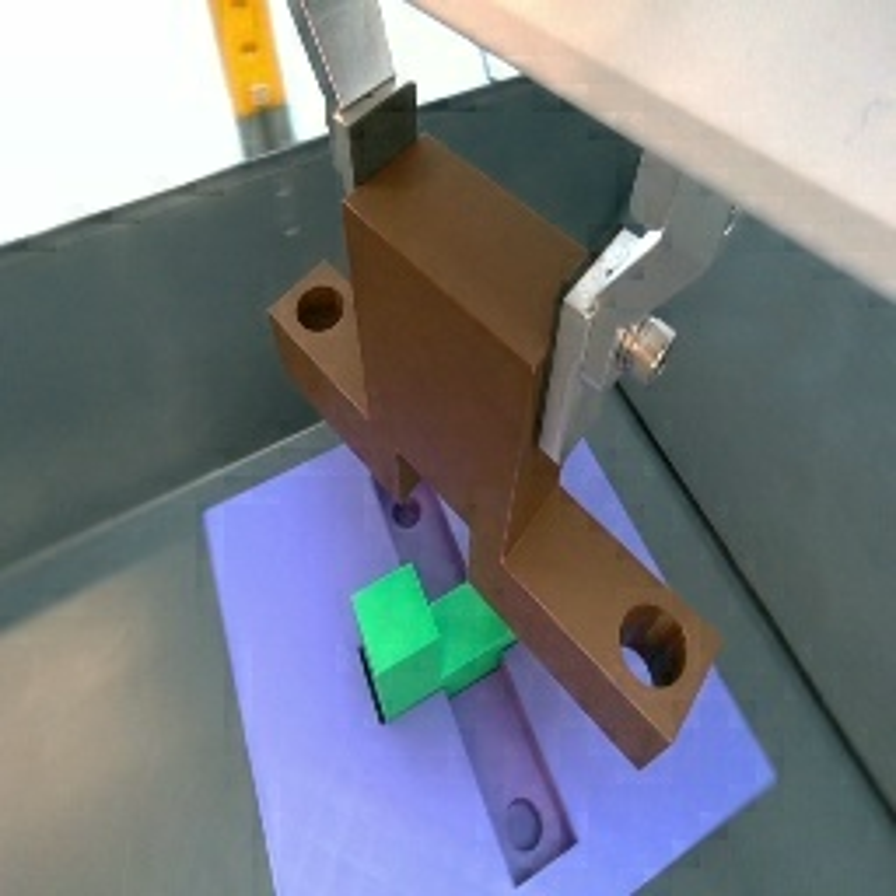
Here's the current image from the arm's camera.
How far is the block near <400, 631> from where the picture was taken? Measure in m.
Roughly 0.236 metres.
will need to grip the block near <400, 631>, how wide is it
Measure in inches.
It's about 1.3 inches across.
